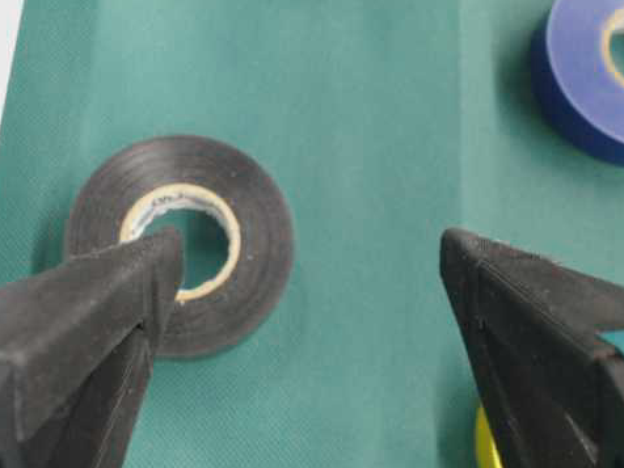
Checking the point at column 321, row 29 against the point at column 557, row 369, the one with less depth is the point at column 557, row 369.
In this image, the point at column 549, row 9 is behind the point at column 83, row 328 by roughly 17.2 centimeters.
The Euclidean distance from the point at column 83, row 328 to the point at column 549, row 9 measures 22.4 centimeters.
The point at column 532, row 372 has a depth from the camera of 12.2 centimeters.
As the crow flies, the point at column 321, row 29 to the point at column 123, row 282 is 18.5 centimeters.
For the point at column 286, row 413 versus the point at column 123, row 282, closer to the camera is the point at column 123, row 282.
